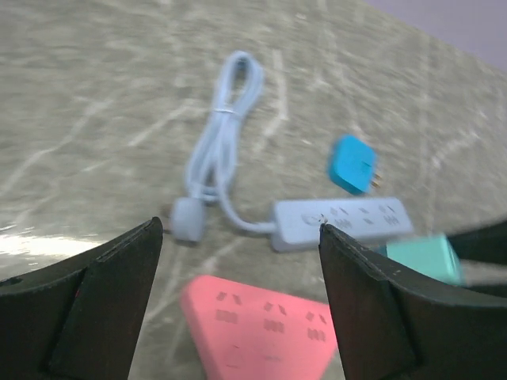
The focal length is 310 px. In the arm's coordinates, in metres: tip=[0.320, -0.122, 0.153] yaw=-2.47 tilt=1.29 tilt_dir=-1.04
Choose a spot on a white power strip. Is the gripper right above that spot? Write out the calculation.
White power strip: at (374, 221)
Where the gripper would land: (176, 264)
Error right in the image ≈ 0.199 m
Error up in the image ≈ 0.055 m
Image right, in the arm's axes = (cos(yaw), sin(yaw)) = (cos(-2.47), sin(-2.47)) = (-0.783, -0.622)
Image up, in the arm's axes = (-sin(yaw), cos(yaw)) = (0.622, -0.783)
Move = error right × image right + error up × image up = 0.199 × (-0.783, -0.622) + 0.055 × (0.622, -0.783) = (-0.122, -0.167) m
Target = tip + move = (0.320, -0.122) + (-0.122, -0.167) = (0.198, -0.289) m
Distance to move = √((-0.122)² + (-0.167)²) = 0.207 m
Lined up (within 0.02 m)? 0.207 ≥ 0.02, so no
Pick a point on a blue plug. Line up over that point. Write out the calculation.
Blue plug: at (351, 169)
Where the gripper would land: (176, 264)
Error right in the image ≈ 0.187 m
Error up in the image ≈ 0.120 m
Image right, in the arm's axes = (cos(yaw), sin(yaw)) = (cos(-2.47), sin(-2.47)) = (-0.783, -0.622)
Image up, in the arm's axes = (-sin(yaw), cos(yaw)) = (0.622, -0.783)
Move = error right × image right + error up × image up = 0.187 × (-0.783, -0.622) + 0.120 × (0.622, -0.783) = (-0.072, -0.210) m
Target = tip + move = (0.320, -0.122) + (-0.072, -0.210) = (0.248, -0.332) m
Distance to move = √((-0.072)² + (-0.210)²) = 0.222 m
Lined up already (within 0.02 m)? 0.222 ≥ 0.02, so no
